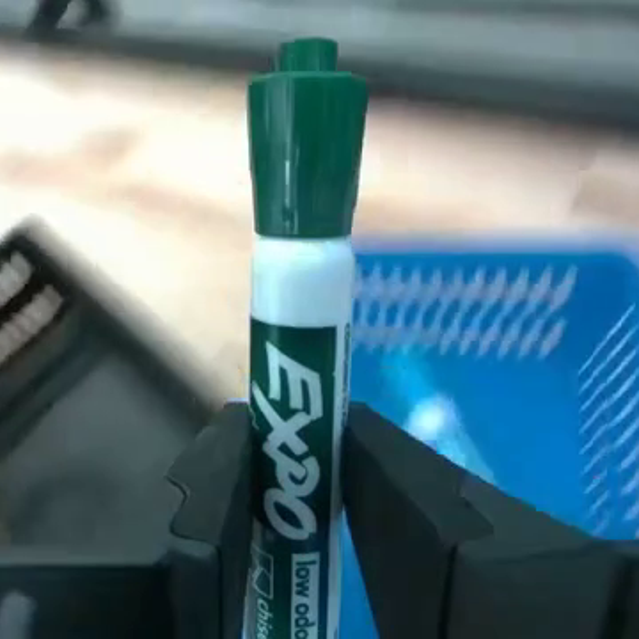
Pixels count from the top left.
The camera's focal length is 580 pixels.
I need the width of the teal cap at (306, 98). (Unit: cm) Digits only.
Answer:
1.6
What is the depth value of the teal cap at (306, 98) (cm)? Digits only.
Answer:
7.8
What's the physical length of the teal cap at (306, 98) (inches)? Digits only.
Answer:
1.1
